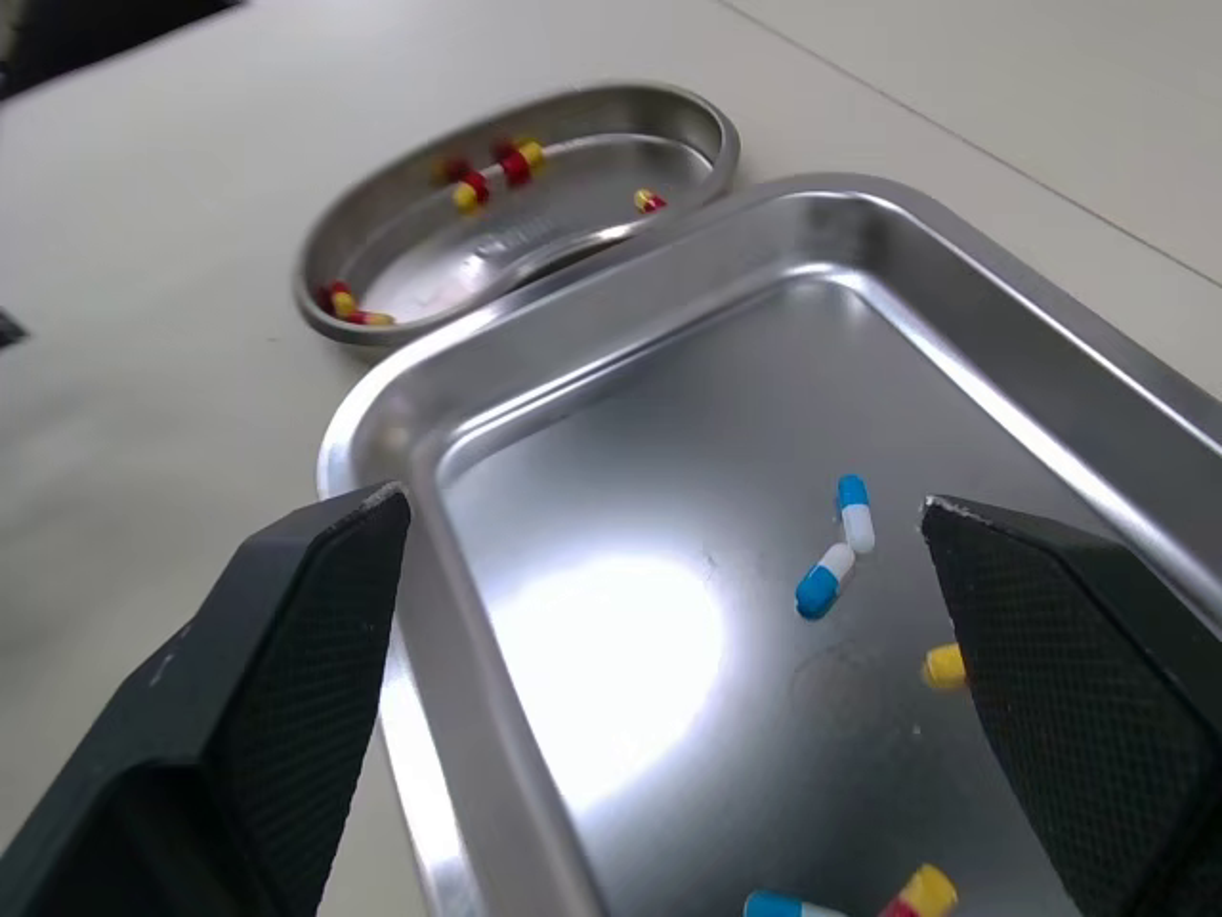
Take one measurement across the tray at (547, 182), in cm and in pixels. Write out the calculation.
Real size ≈ 18.7 cm
Edge pixels: (297, 299), (711, 107)
Size in the image = sqrt((711 - 297)^2 + (299 - 107)^2) = 456 px
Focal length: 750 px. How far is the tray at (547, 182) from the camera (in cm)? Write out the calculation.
Distance = focal length * real size / size in the image = 750 * 18.7 / 456 = 30.8 cm
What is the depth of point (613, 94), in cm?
34.4
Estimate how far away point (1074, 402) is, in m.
0.203
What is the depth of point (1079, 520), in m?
0.198
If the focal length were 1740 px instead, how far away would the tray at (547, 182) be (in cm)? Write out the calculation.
Distance = focal length * real size / size in the image = 1740 * 18.7 / 456 = 71.4 cm
